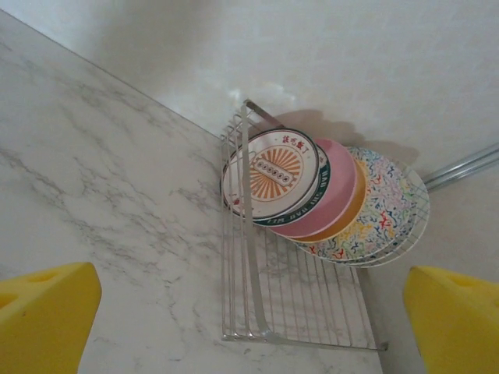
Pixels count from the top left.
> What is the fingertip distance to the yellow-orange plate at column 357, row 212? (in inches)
17.4 inches
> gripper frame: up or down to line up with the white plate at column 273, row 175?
Down
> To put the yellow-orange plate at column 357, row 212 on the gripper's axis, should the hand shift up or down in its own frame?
Down
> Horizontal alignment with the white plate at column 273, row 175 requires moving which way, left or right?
Right
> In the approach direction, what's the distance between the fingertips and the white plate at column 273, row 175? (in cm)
38.1 centimeters
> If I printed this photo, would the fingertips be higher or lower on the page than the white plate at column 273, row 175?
Lower
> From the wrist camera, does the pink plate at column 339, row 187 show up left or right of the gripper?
Right
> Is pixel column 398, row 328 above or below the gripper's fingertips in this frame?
Below
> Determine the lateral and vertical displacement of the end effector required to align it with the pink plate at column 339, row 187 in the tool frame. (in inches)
5.3 inches to the right; 6.5 inches down
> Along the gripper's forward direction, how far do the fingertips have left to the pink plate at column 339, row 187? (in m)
0.350 meters
